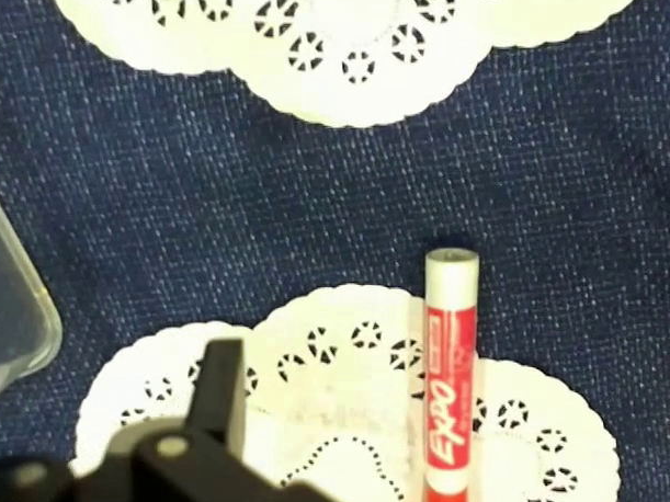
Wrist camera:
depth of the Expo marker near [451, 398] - 11.5 inches
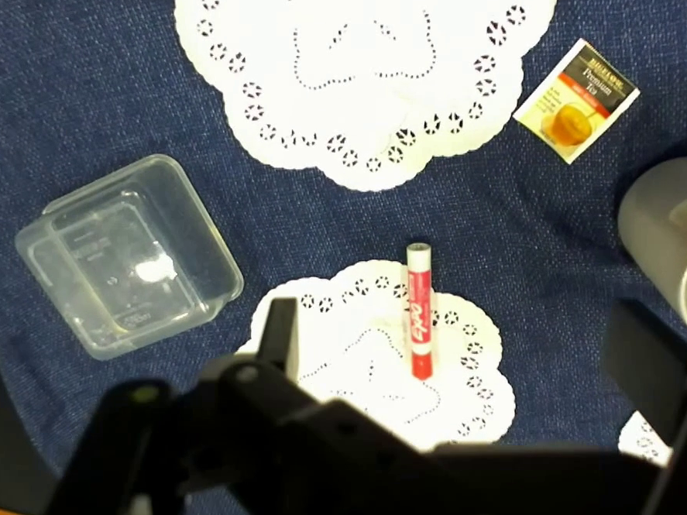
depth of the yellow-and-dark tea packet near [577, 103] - 15.4 inches
